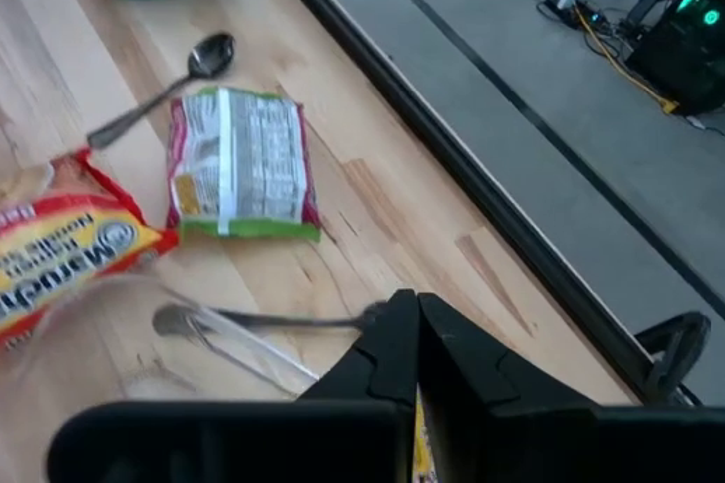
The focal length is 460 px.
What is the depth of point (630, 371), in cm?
37.7
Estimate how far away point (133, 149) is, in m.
0.37
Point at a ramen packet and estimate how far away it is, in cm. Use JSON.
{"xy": [24, 282], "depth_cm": 25.6}
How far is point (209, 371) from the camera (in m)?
0.30
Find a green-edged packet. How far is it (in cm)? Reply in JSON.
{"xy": [238, 164], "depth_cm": 33.4}
